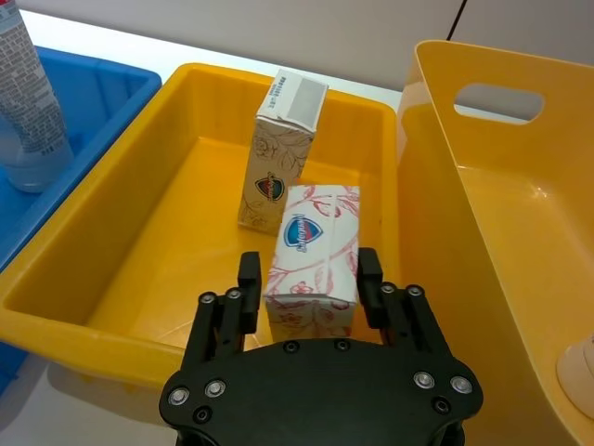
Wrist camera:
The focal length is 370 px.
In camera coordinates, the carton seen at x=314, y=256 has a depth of 15 centimetres.
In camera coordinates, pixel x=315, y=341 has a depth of 12 centimetres.
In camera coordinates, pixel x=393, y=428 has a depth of 9 centimetres.
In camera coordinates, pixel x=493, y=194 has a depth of 35 centimetres.
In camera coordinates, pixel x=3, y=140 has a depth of 21 centimetres.
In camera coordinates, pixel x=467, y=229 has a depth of 16 centimetres.
